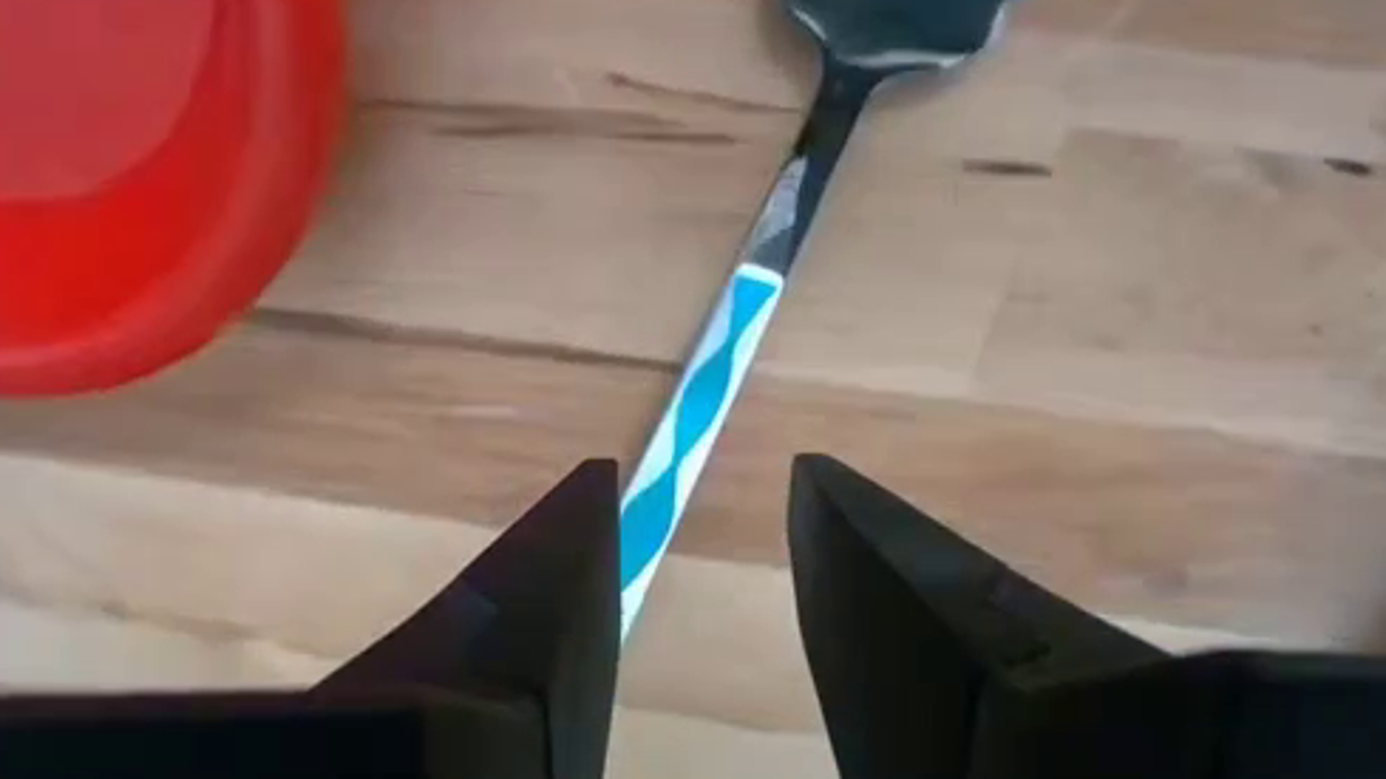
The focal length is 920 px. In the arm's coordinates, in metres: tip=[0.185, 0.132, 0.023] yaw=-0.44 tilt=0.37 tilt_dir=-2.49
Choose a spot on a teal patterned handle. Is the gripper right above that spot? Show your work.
Teal patterned handle: pixel (715, 375)
Spot straight below the gripper: (730, 322)
Gap right in the picture ≈ -0.002 m
Gap up in the picture ≈ -0.008 m
Picture right, in the arm's axes = (cos(yaw), sin(yaw)) = (cos(-0.44), sin(-0.44)) = (0.905, -0.426)
Picture up, in the arm's axes = (-sin(yaw), cos(yaw)) = (0.426, 0.905)
Move = gap right * picture right + gap up * picture up = -0.002 * (0.905, -0.426) + (-0.008) * (0.426, 0.905) = (-0.005, -0.006) m
Target = tip + move = (0.185, 0.132) + (-0.005, -0.006) = (0.180, 0.126) m
Length of the move = sqrt((-0.005)^2 + (-0.006)^2) = 0.008 m
Lined up (within 0.02 m)? 0.008 < 0.02, so yes
